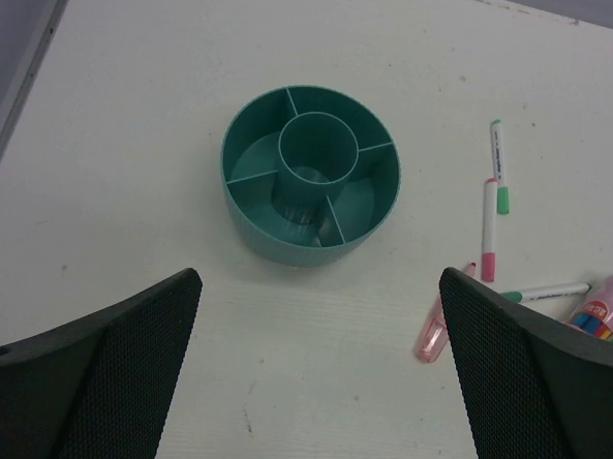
Pulling the marker seen at (494, 129) toward the side edge of the photo it's closest to: right or left?
=> right
Of the gripper's right or left sides in the wrist camera view, which one lacks the marker seen at (494, 129)?
=> left
